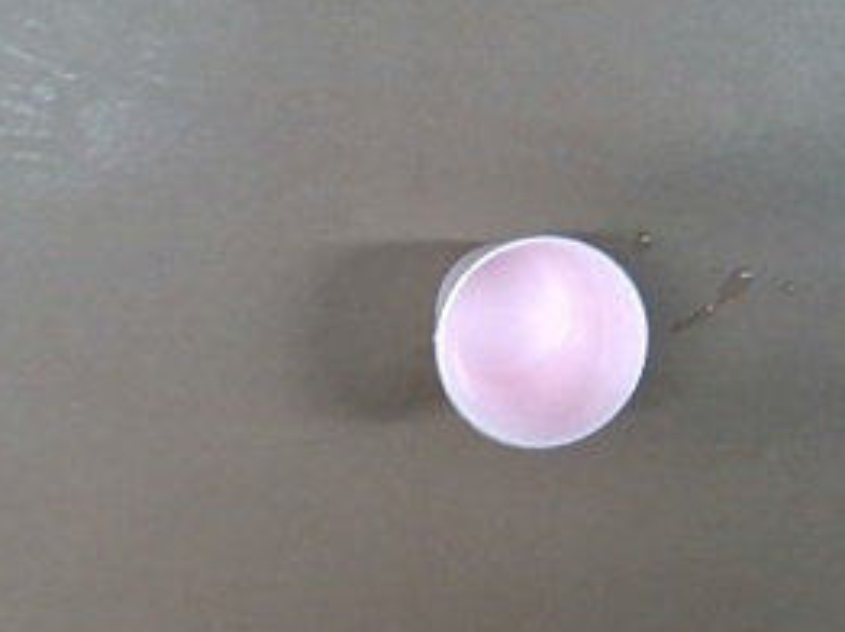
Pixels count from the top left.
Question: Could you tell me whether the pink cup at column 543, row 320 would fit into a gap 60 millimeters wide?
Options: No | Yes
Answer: No

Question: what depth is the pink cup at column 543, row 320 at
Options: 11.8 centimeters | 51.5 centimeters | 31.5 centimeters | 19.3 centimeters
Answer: 51.5 centimeters

